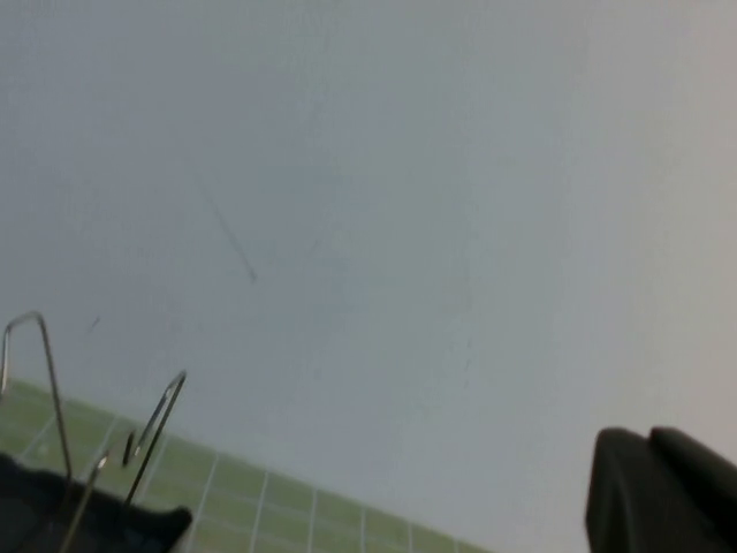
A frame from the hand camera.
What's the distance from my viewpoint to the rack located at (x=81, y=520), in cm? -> 51.8 cm, roughly.
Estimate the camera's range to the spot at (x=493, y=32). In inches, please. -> Somewhere near 19.8 in.
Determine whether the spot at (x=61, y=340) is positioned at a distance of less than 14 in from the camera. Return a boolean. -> false
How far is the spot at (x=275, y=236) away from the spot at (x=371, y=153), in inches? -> Around 4.1 in.
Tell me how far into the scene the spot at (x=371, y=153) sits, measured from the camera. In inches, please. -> About 21.2 in from the camera.
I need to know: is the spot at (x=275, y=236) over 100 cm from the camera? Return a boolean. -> false
